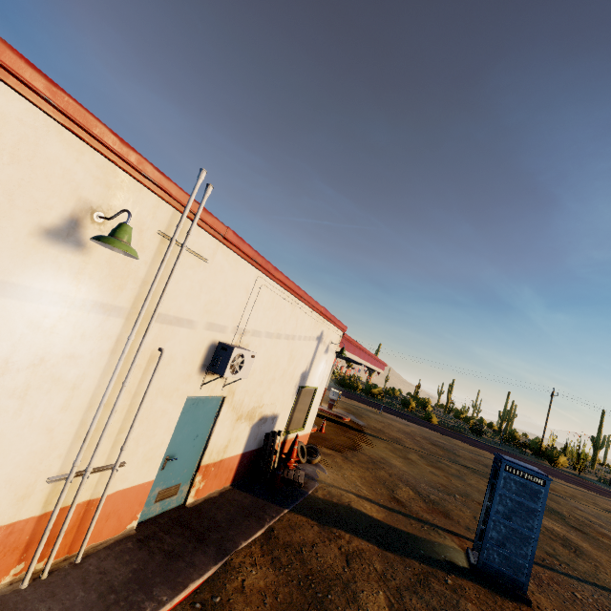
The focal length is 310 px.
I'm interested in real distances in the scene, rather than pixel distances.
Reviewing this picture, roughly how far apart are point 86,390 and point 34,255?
1.69m

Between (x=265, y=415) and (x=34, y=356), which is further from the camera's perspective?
(x=265, y=415)

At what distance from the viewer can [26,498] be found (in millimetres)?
3398

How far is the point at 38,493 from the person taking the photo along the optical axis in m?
3.50

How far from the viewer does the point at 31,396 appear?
10.5 feet

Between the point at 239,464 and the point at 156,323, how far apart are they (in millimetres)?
4782

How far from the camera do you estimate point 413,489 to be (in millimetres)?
11820

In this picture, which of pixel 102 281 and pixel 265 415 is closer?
pixel 102 281

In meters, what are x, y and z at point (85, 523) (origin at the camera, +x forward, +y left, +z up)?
(4.12, 2.97, -2.95)

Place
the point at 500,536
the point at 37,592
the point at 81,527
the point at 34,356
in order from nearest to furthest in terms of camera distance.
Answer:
1. the point at 34,356
2. the point at 37,592
3. the point at 81,527
4. the point at 500,536

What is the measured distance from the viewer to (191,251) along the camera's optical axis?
455cm

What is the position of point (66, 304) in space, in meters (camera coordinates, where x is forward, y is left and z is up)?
(3.27, 2.56, 0.02)

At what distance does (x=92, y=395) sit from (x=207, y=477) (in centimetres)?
366

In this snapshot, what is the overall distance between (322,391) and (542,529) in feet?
33.6

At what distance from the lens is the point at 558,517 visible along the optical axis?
14.2 m

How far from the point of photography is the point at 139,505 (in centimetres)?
491

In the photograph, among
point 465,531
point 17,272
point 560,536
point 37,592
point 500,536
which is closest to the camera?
point 17,272

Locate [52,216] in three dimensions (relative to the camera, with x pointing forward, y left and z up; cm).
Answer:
(297, 247, 87)

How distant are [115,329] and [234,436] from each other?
13.6 ft

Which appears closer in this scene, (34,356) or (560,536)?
(34,356)

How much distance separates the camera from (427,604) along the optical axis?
5.58 metres

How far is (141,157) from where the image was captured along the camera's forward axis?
11.5ft

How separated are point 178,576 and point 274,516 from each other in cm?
268
